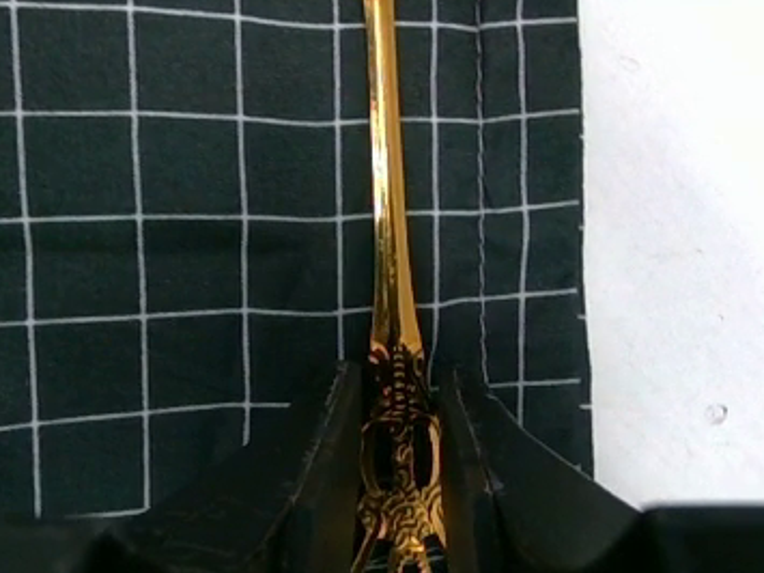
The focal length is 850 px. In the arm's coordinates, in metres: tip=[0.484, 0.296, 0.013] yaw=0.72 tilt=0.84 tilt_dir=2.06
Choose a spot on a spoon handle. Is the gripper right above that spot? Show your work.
Spoon handle: pixel (401, 492)
Going straight down, the gripper lands at: (397, 380)
Error right in the picture ≈ 0.000 m
Error up in the picture ≈ -0.020 m
Picture right, in the arm's axes = (cos(yaw), sin(yaw)) = (cos(0.72), sin(0.72)) = (0.752, 0.659)
Picture up, in the arm's axes = (-sin(yaw), cos(yaw)) = (-0.659, 0.752)
Move = error right * picture right + error up * picture up = 0.000 * (0.752, 0.659) + (-0.020) * (-0.659, 0.752) = (0.013, -0.015) m
New position = tip + move = (0.484, 0.296) + (0.013, -0.015) = (0.497, 0.281) m
Length of the move = sqrt(0.013^2 + (-0.015)^2) = 0.01985 m
Lined up (within 0.02 m)? 0.01985 < 0.02, so yes
